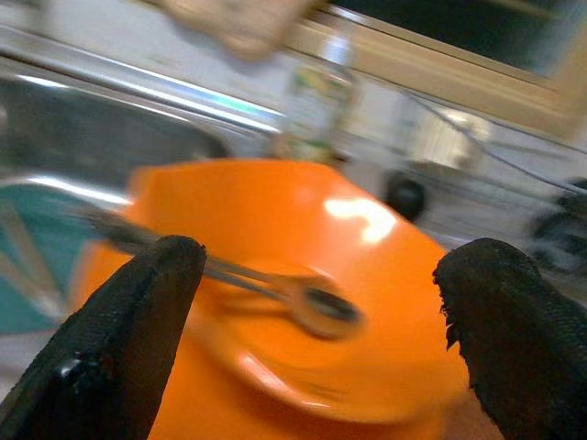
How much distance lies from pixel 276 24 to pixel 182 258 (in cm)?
49.8

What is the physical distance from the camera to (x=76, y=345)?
2.21 inches

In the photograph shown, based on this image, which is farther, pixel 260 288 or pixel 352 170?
pixel 352 170

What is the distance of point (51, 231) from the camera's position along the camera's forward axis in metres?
0.385

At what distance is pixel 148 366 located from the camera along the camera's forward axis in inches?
2.78

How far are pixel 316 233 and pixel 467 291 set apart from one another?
0.635 ft

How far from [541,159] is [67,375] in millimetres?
685

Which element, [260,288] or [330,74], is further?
[330,74]

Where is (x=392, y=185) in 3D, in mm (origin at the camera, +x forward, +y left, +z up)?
(366, -99, 30)

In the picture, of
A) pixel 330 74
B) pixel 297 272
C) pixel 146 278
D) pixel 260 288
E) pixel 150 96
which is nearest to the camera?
pixel 146 278

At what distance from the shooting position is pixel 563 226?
1.210ft

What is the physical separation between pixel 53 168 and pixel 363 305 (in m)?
0.483

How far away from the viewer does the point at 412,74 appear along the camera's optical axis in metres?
0.544

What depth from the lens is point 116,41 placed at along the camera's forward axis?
1.798 feet

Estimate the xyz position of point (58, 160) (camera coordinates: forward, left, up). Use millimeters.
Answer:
(516, 326, 77)

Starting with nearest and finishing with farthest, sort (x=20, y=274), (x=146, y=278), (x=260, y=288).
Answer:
(x=146, y=278)
(x=260, y=288)
(x=20, y=274)

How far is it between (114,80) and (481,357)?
1.908ft

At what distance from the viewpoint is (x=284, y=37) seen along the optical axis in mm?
523

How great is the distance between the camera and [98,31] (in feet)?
1.783

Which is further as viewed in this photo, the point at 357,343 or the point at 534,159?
the point at 534,159

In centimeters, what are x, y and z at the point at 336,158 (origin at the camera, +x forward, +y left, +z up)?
(54.3, -6.5, 8.5)

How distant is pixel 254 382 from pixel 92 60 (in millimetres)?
578

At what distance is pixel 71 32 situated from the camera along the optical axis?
0.547m
